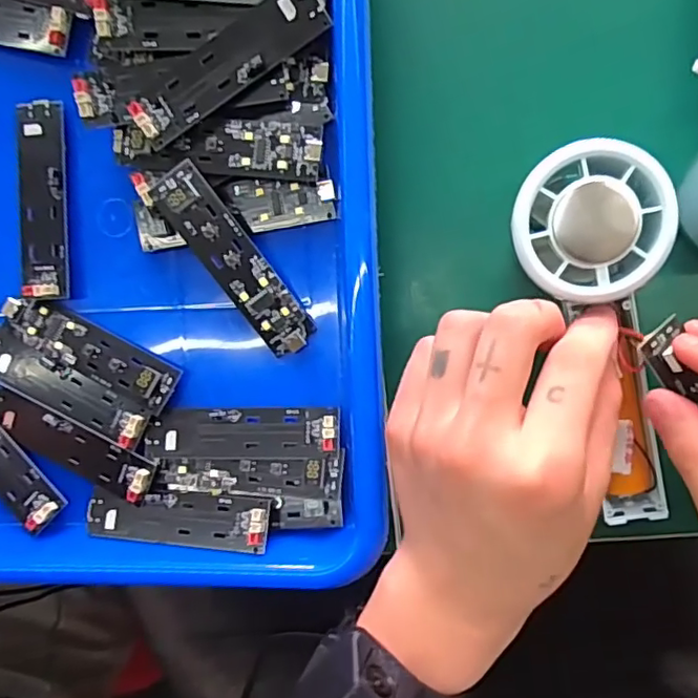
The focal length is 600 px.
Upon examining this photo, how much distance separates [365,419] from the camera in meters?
0.25

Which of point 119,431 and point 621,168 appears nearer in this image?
point 621,168

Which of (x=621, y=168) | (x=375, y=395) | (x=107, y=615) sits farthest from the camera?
(x=107, y=615)

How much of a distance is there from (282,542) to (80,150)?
0.21 meters

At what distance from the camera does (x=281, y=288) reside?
0.903ft

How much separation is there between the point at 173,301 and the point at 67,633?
1.336 feet

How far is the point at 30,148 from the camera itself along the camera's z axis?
29.8cm

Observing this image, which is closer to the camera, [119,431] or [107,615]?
[119,431]

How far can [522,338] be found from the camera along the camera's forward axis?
0.640 ft

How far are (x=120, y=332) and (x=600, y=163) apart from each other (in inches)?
8.75

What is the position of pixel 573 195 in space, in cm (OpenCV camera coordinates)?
(8.2, -5.6, 21.7)

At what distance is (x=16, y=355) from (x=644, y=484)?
29.4 cm

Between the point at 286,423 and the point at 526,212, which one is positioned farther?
the point at 286,423

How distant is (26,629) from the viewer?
0.52 metres

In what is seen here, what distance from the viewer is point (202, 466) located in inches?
11.08

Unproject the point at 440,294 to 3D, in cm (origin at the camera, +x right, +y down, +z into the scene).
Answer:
(4.4, -2.6, 28.7)

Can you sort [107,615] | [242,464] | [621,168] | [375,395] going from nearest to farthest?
[621,168]
[375,395]
[242,464]
[107,615]

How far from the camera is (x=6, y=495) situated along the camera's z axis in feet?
0.98

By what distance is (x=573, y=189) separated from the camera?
8.55 inches

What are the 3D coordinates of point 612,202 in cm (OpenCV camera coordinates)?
(9.5, -5.3, 21.4)

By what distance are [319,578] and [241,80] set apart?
0.695 ft

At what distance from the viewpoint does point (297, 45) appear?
25.8 centimetres

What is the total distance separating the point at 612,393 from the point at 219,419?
16.8 cm
